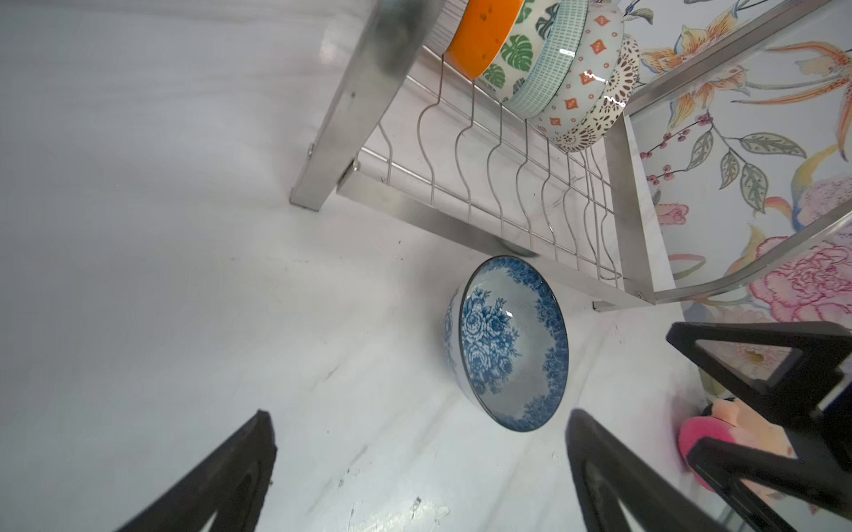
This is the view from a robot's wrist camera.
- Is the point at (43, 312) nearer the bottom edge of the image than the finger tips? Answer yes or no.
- No.
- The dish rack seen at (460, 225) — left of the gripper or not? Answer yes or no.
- no
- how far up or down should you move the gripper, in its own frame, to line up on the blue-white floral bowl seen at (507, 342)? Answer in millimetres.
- You'd move 100 mm down.
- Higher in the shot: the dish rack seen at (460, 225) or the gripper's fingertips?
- The dish rack seen at (460, 225) is higher in the shot.
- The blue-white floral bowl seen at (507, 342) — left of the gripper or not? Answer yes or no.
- no
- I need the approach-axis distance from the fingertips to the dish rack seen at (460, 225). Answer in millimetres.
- About 130 mm along the axis.
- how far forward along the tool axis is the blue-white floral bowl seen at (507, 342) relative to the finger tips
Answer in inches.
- Roughly 5.9 in ahead of the tips.
